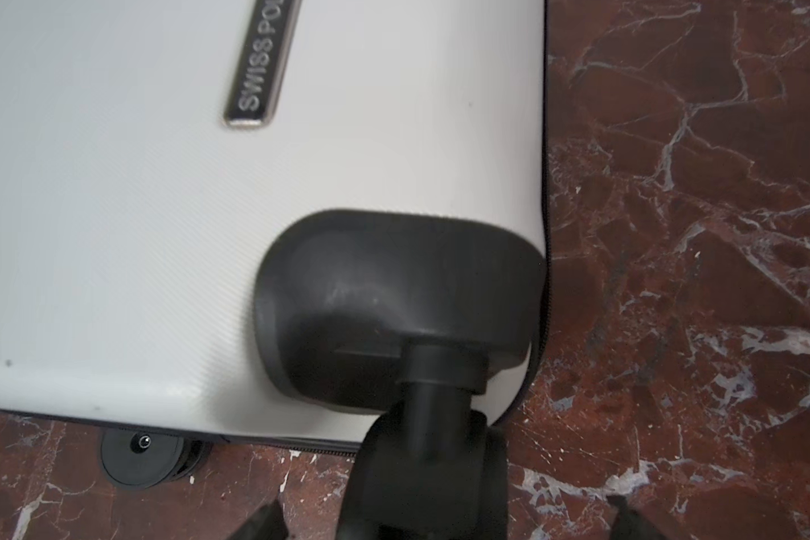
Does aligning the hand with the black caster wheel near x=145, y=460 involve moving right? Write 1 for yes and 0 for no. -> 0
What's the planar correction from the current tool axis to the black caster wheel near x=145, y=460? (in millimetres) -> left by 198 / down by 119
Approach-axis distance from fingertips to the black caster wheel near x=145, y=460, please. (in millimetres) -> 129
